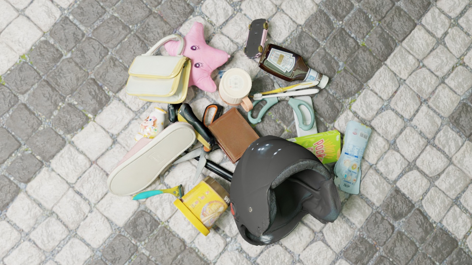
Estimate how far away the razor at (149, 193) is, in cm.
89.1
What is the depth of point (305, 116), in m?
0.931
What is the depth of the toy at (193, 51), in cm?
89.9
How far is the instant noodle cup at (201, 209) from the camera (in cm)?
86.1
